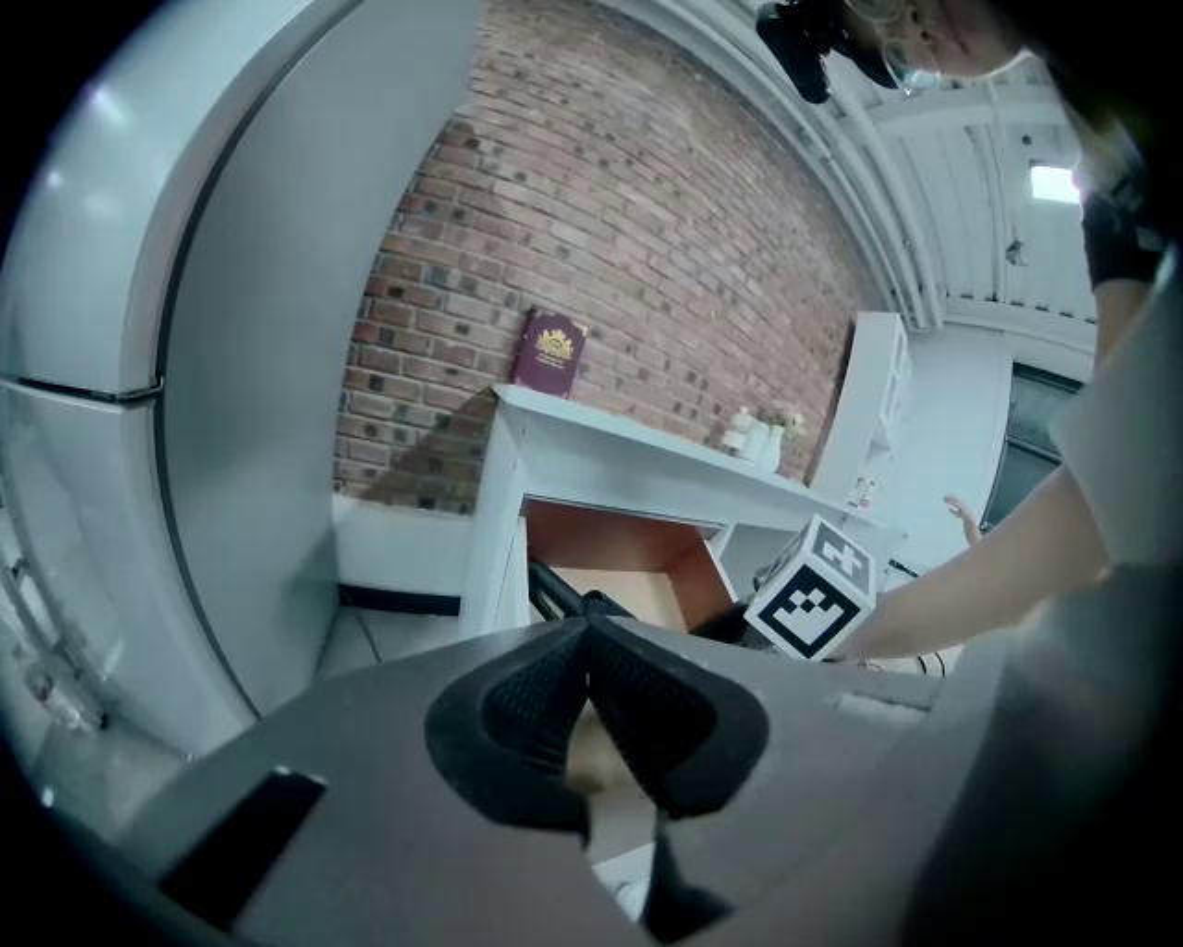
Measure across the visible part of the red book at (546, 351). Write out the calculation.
Actual size ~ 15.8 cm
Opposite edges: (520, 344), (579, 360)
Apparent size = sqrt((579 - 520)**2 + (360 - 344)**2) = 61 px
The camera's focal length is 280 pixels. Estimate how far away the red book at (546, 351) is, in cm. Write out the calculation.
Depth = focal length * actual size / apparent size = 280 * 15.8 / 61 = 72.5 cm
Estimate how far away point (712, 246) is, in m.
0.790
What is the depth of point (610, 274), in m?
0.713
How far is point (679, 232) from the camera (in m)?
0.733
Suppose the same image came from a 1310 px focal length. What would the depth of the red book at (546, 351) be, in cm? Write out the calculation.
Depth = focal length * actual size / apparent size = 1310 * 15.8 / 61 = 339.3 cm
